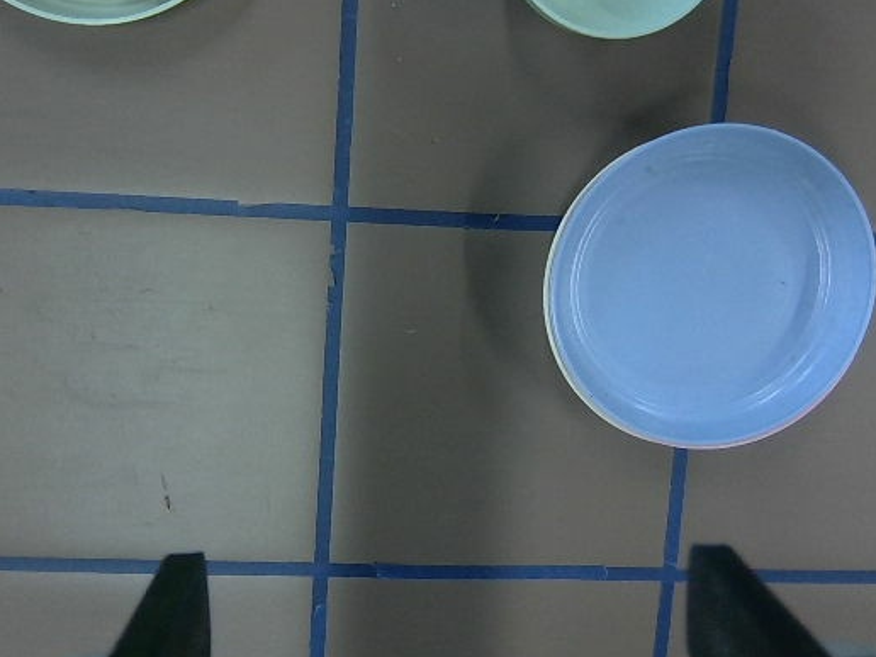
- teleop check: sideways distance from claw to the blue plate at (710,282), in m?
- Right: 0.201 m.
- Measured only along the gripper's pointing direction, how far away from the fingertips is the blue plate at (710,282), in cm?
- 36.4 cm.
